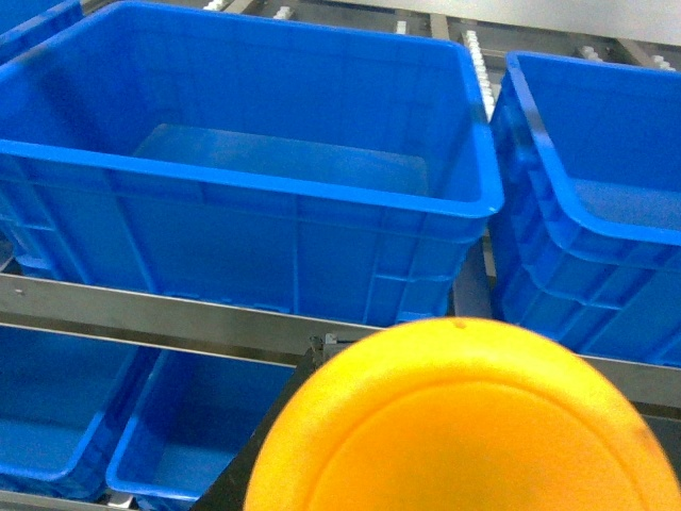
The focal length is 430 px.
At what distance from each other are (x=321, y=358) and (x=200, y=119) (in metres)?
0.585

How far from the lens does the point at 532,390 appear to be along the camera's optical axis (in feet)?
0.224

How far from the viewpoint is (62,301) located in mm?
407

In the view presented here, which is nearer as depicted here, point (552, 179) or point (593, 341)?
point (552, 179)

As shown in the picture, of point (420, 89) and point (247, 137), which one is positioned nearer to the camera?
point (420, 89)

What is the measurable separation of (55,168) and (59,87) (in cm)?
19.2

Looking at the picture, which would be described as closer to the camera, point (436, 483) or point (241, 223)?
point (436, 483)

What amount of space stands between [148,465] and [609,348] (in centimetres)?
72.7

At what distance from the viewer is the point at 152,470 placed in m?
0.748

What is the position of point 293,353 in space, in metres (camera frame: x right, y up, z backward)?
(-0.054, -0.086, -0.420)

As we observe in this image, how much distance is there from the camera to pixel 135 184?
0.968 feet

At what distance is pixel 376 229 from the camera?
0.301 metres

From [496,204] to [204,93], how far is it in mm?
447

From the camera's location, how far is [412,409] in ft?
0.226

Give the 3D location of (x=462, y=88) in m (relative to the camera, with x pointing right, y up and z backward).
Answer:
(0.116, 0.182, -0.436)

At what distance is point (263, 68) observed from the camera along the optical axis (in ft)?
1.765

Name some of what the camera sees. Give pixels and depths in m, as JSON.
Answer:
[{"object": "yellow button", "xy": [468, 427], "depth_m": 0.069}]

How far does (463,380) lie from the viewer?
0.226 ft
